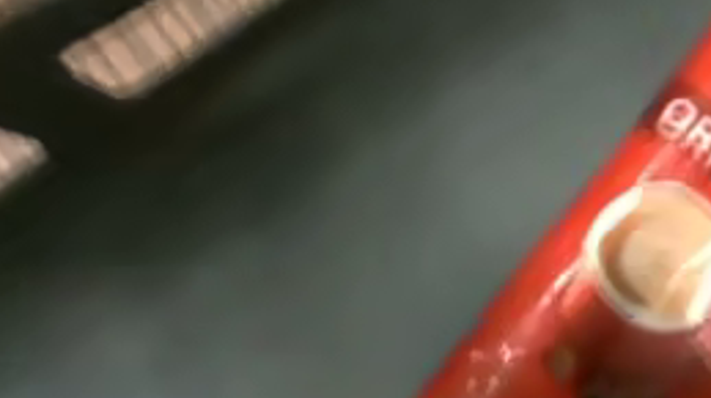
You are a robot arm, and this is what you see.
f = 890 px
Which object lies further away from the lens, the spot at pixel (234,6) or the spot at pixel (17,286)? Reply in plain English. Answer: It's the spot at pixel (17,286).
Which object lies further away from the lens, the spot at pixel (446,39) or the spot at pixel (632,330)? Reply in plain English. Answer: It's the spot at pixel (446,39).
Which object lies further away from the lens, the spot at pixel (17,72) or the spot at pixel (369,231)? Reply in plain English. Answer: It's the spot at pixel (369,231).
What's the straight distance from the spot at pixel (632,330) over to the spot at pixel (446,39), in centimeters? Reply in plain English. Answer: Estimated: 4.5 cm.
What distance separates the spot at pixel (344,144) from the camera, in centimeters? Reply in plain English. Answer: It's roughly 12.1 cm from the lens.
